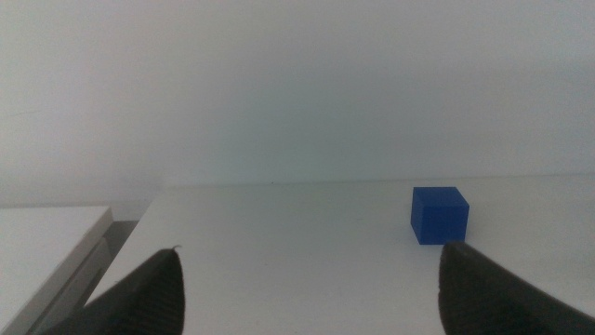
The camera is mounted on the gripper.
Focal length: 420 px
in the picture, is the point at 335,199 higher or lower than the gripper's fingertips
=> higher
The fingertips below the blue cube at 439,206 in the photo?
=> yes
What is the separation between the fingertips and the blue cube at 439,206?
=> 37.1 cm
